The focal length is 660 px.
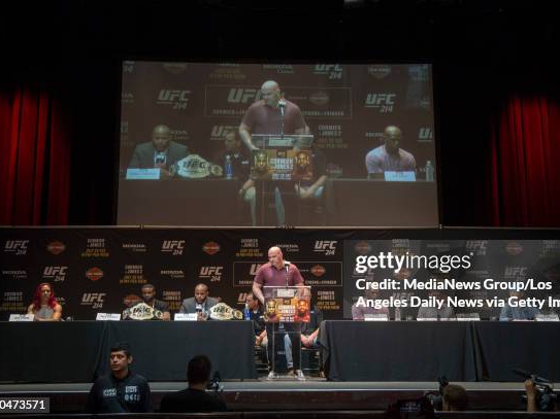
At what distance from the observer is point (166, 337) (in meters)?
6.20

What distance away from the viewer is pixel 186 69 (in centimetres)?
972

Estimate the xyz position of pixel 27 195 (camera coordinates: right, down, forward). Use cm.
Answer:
(-364, -21, 959)

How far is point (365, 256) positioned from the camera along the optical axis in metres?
6.84

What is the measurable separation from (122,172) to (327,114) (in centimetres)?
304

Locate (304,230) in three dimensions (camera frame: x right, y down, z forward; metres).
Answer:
(0.34, 0.28, 9.11)

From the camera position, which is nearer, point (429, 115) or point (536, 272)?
point (536, 272)

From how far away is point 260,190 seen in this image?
30.8 ft

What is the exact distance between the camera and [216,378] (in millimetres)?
4235

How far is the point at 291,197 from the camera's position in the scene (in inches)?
370

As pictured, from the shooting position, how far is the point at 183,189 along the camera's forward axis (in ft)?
30.9

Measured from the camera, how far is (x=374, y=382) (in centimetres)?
608

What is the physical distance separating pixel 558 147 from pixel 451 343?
5122 mm

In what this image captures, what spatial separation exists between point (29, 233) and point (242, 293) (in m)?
3.01

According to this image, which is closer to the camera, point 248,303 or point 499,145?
point 248,303

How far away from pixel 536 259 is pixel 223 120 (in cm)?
479

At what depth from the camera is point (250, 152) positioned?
9.47m

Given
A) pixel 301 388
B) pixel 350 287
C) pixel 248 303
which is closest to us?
pixel 301 388

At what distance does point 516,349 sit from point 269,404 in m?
2.49

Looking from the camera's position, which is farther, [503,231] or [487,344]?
[503,231]

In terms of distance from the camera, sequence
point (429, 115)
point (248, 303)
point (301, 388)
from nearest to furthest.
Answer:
point (301, 388)
point (248, 303)
point (429, 115)

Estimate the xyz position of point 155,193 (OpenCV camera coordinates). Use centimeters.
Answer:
(-176, -23, 939)

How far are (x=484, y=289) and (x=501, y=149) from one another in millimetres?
3978
